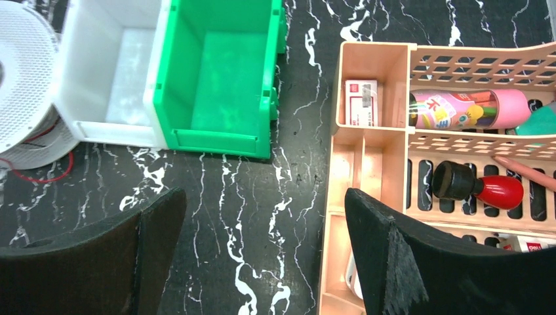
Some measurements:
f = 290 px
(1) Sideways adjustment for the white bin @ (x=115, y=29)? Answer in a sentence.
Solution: It comes to 8.2 in to the left.
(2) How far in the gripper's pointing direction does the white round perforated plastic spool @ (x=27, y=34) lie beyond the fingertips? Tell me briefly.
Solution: 9.7 in or so.
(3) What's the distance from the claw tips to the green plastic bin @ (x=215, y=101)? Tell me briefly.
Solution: Something like 9.7 in.
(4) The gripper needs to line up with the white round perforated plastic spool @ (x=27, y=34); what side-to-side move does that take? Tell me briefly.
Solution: Close to 11.1 in to the left.
